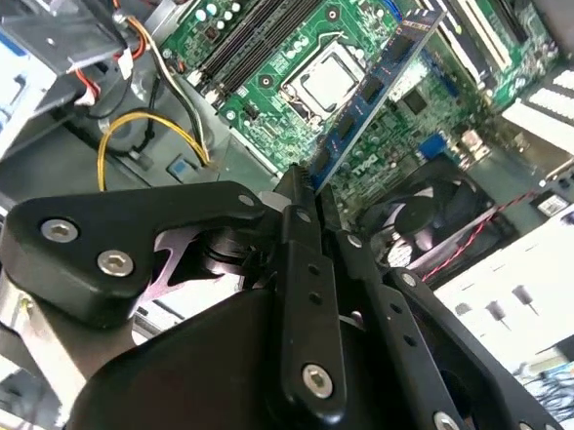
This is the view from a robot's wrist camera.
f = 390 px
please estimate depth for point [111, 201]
Depth: 8.8 cm.
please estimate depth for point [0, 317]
Depth: 7.9 cm.
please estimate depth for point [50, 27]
Depth: 20.9 cm.
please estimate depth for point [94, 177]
Depth: 33.3 cm.
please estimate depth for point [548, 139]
Depth: 28.8 cm.
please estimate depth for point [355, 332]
Depth: 9.2 cm.
